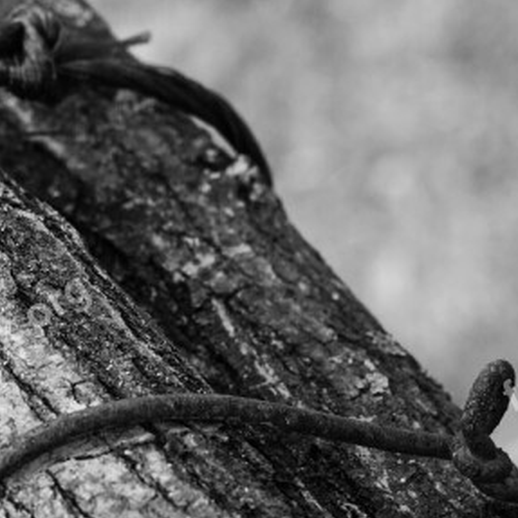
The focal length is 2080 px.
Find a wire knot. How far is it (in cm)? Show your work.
Location: (37, 55)
Opposite edges: (37, 6), (37, 101)
Apparent span = 101 − 6 = 95 px
Physical span ≈ 1.8 cm
Distance from the camera = focal length × physical span ÷ apparent span = 2080 × 1.8 ÷ 95 = 39.4 cm
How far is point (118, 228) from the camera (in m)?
0.402
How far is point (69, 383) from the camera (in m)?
0.323
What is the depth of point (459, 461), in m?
0.351
